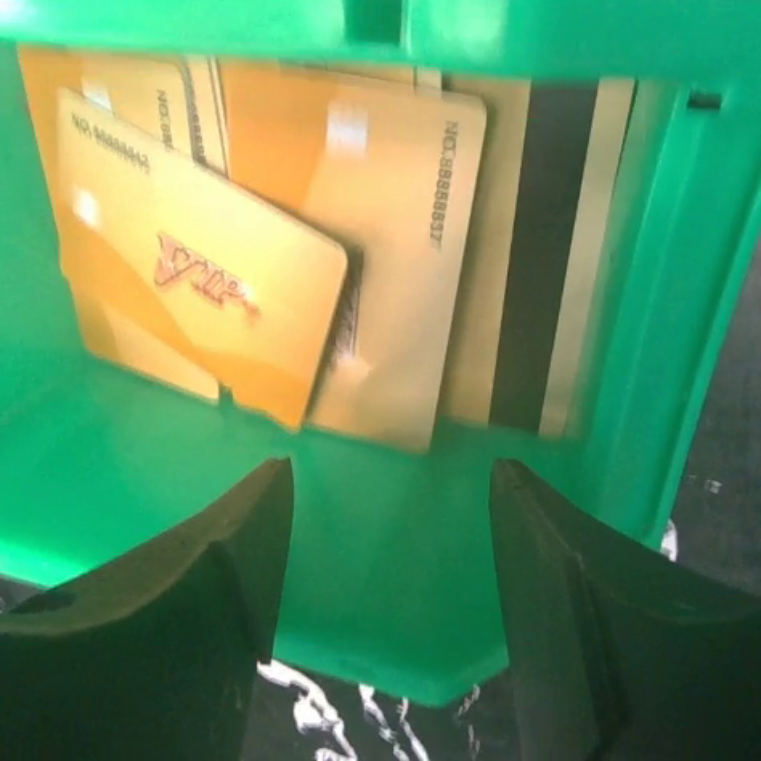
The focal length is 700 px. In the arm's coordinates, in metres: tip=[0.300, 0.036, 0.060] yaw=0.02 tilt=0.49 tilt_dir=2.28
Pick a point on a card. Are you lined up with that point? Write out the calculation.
Card: pixel (240, 270)
Where the gripper would land: (400, 404)
Error right in the picture ≈ -0.037 m
Error up in the picture ≈ 0.032 m
Picture right, in the arm's axes = (cos(yaw), sin(yaw)) = (cos(0.02), sin(0.02)) = (1.000, 0.020)
Picture up, in the arm's axes = (-sin(yaw), cos(yaw)) = (-0.020, 1.000)
Move = error right * picture right + error up * picture up = -0.037 * (1.000, 0.020) + 0.032 * (-0.020, 1.000) = (-0.038, 0.031) m
Goal = tip + move = (0.300, 0.036) + (-0.038, 0.031) = (0.262, 0.067) m
Length of the move = sqrt((-0.038)^2 + 0.031^2) = 0.049 m
Lined up (within 0.02 m)? 0.049 >= 0.02, so no
